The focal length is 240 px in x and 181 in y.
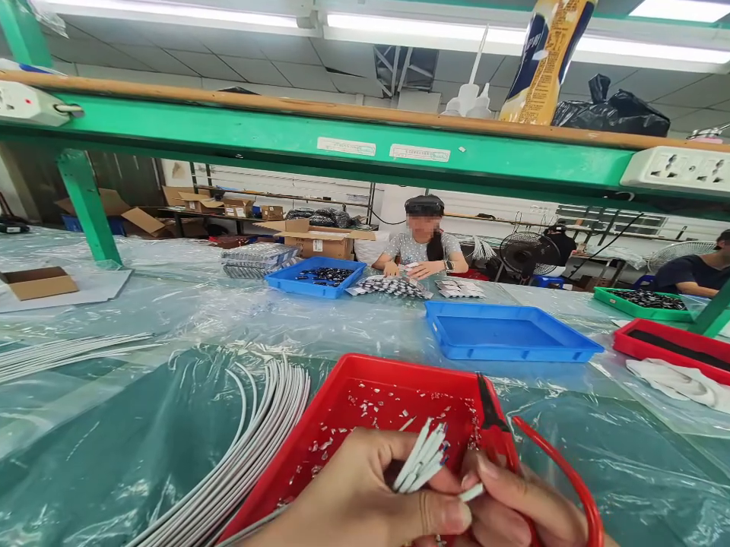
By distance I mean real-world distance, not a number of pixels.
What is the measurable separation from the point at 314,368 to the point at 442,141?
0.51 metres

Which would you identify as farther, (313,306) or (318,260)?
(318,260)

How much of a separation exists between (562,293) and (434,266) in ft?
2.41

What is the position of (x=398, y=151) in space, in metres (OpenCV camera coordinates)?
(0.043, -0.204, 0.294)

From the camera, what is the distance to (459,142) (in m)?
0.28

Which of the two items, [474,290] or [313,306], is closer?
[313,306]

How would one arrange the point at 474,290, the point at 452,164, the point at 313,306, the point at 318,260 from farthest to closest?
the point at 318,260, the point at 474,290, the point at 313,306, the point at 452,164

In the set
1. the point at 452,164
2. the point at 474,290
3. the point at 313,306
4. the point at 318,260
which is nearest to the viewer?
the point at 452,164

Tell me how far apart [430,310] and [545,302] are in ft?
1.91

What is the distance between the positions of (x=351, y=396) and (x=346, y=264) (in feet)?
2.50

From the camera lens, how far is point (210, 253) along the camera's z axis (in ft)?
3.77

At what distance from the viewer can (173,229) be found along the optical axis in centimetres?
347.9

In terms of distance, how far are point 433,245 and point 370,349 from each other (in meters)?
0.86

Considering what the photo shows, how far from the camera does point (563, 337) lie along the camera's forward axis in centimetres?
57.3

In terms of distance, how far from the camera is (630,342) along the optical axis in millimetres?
535

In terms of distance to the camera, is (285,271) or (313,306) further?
(285,271)

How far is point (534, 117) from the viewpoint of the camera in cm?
25.9

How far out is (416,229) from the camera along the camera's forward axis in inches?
44.63

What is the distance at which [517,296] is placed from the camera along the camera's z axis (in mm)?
891

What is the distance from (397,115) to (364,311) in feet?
1.89

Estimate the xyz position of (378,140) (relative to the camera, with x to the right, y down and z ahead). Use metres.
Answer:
(0.018, -0.221, 0.296)

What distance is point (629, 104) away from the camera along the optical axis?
275 mm

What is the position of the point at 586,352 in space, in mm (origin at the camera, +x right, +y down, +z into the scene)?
(494, 236, 470)
